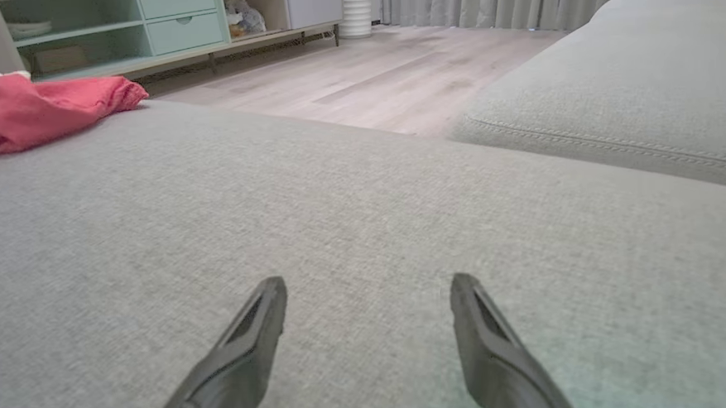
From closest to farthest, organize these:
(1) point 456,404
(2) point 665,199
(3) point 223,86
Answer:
(1) point 456,404
(2) point 665,199
(3) point 223,86

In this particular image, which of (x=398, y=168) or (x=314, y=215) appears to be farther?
(x=398, y=168)

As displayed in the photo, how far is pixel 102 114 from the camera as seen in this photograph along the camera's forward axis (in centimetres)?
37.4

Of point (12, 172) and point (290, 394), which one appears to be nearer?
point (290, 394)

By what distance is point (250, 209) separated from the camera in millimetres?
190

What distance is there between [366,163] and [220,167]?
8.4 centimetres

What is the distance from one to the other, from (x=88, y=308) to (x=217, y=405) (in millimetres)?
98

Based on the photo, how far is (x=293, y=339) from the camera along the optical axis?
4.57 inches

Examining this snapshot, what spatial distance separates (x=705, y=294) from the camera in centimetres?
12.4

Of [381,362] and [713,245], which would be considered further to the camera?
[713,245]

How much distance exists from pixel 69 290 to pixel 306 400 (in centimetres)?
10.6

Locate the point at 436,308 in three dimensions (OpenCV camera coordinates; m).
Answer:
(0.023, 0.032, 0.124)

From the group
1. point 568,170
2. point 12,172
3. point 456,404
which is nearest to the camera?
point 456,404

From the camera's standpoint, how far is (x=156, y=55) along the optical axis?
197.5 centimetres

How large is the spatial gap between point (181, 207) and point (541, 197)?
0.556ft

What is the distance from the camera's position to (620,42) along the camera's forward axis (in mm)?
613

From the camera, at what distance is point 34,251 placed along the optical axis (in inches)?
6.77

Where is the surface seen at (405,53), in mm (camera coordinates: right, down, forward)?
(255, -903, 2602)

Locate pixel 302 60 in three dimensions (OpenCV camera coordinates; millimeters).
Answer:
(-367, -862, 2606)

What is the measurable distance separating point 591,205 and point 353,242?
0.359 feet

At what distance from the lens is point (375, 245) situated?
15.7cm

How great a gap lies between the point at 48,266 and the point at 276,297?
123 mm

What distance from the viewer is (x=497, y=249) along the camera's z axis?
0.494 ft
